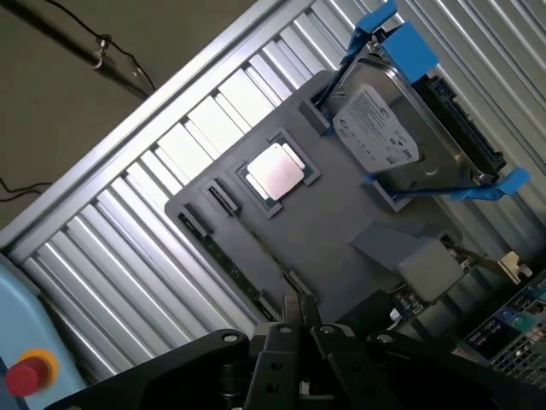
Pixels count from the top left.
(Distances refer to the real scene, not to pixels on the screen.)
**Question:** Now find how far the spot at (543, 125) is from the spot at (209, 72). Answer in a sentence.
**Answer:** The straight-line distance between the spot at (209, 72) and the spot at (543, 125) is 33.6 cm.

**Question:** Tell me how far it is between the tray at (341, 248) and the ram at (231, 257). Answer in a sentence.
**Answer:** From the tray at (341, 248) to the ram at (231, 257) it is 10.7 cm.

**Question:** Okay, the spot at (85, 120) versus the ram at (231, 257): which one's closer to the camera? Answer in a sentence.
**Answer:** Between the spot at (85, 120) and the ram at (231, 257), the one that comes first in depth is the ram at (231, 257).

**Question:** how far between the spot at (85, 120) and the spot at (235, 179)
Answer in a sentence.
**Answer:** The spot at (85, 120) and the spot at (235, 179) are 112.3 cm apart.

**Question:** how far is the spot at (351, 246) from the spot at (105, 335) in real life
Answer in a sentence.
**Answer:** As the crow flies, the spot at (105, 335) to the spot at (351, 246) is 26.2 cm.

